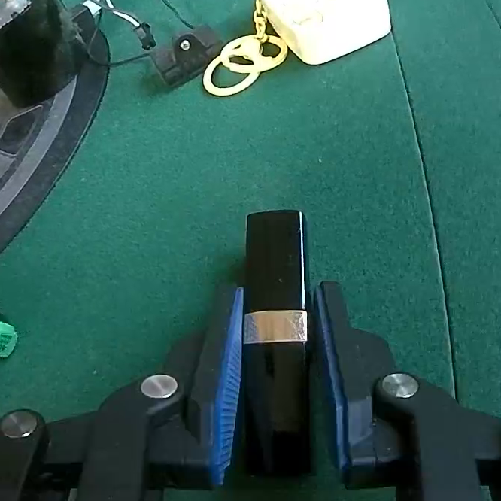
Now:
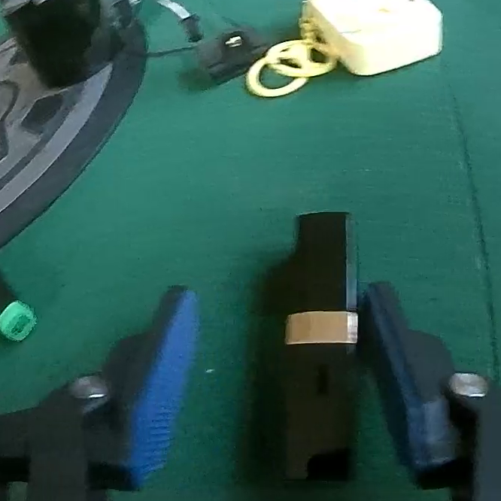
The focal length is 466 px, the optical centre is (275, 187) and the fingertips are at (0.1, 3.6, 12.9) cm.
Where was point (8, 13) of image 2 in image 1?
out of view
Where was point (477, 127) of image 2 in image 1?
[431, 107]
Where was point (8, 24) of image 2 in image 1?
out of view
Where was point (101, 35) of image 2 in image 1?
[64, 50]
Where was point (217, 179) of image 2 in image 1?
[177, 183]
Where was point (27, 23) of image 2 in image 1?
out of view
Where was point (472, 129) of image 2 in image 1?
[427, 109]
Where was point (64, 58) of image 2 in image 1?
[31, 76]
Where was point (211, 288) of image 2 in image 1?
[178, 290]
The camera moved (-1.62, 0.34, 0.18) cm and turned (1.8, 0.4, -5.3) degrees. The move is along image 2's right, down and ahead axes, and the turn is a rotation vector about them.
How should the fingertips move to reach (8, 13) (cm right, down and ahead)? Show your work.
Same point in image 1: out of view, so can't triangulate
Depth by eye ~ 19.9 cm
Right of the camera ~ -13.7 cm
Down from the camera ~ -8.9 cm
Offset = (right, down, depth) - fingertips = (-13.7, -8.9, 19.9) - (0.1, 3.6, 12.9) = (-13.8, -12.5, 7.0) cm
Would the fingertips close on that exact spot? no
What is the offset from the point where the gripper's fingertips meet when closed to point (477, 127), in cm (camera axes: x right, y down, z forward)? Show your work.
Same point in image 1: (431, 107)
Lens distortion: too large to triangulate
Depth by eye ~ 15.7 cm
Right of the camera ~ 7.3 cm
Down from the camera ~ -2.2 cm
Offset = (right, down, depth) - fingertips = (7.3, -2.2, 15.7) - (0.1, 3.6, 12.9) = (7.2, -5.8, 2.8) cm
Would the fingertips close on that exact spot? no
